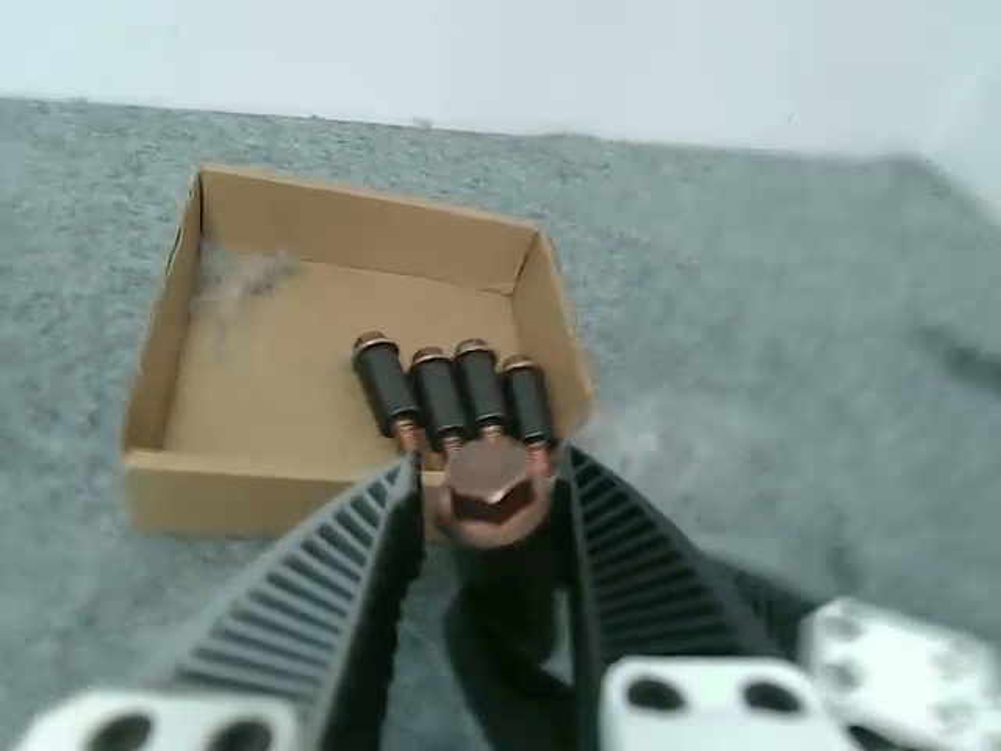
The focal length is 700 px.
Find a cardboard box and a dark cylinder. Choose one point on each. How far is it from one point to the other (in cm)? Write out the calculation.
Cardboard box: pixel (247, 429), depth ≈ 28.9 cm
Dark cylinder: pixel (432, 379), depth ≈ 30.6 cm
Offset across the image ≈ 7.6 cm
Depth offset = 30.6 - 28.9 = 1.7 cm
Straight-line distance = √(offset across the image² + depth offset²) = √(7.6² + 1.7²) = 7.8 cm
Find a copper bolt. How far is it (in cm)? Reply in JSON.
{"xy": [491, 504], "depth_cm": 11.1}
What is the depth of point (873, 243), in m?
0.54
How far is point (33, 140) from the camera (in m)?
0.36
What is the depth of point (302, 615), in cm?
8.9
